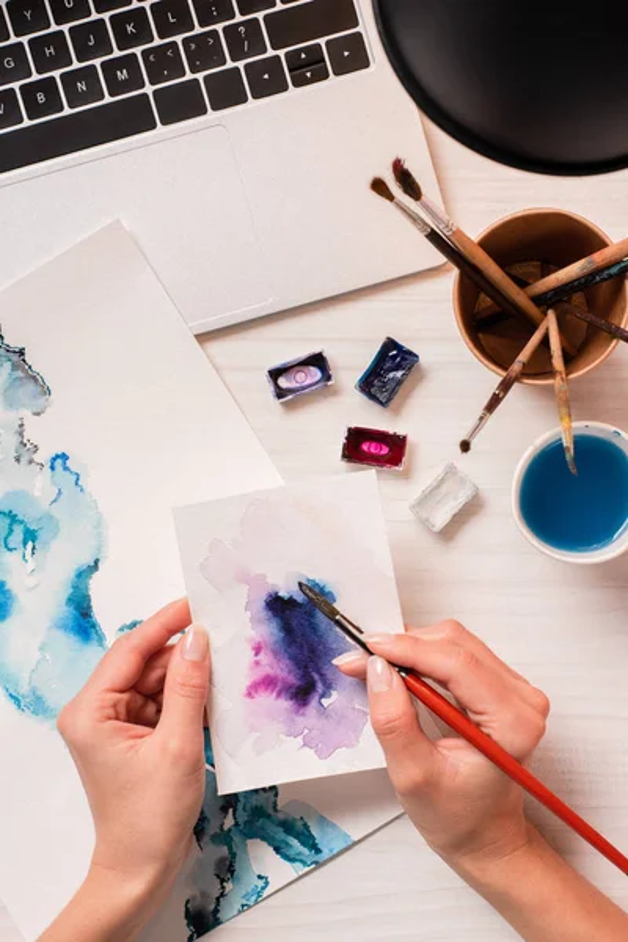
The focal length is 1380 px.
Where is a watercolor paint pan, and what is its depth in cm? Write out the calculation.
Position in the image: (387, 372)
Edges: (369, 397), (404, 346)
Span in the image = sqrt((404 - 369)^2 + (397 - 346)^2) = 62 px
True span: about 2.8 cm
Depth = focal length * true span / span in the image = 1380 * 2.8 / 62 = 62.3 cm
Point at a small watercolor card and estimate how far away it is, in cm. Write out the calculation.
Position in the image: (284, 628)
Edges: (278, 782), (294, 487)
Span in the image = sqrt((294 - 278)^2 + (782 - 487)^2) = 295 px
True span: about 12.8 cm
Depth = focal length * true span / span in the image = 1380 * 12.8 / 295 = 59.9 cm
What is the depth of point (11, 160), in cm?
60.5
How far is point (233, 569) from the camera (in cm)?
59.8
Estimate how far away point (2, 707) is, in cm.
62.4
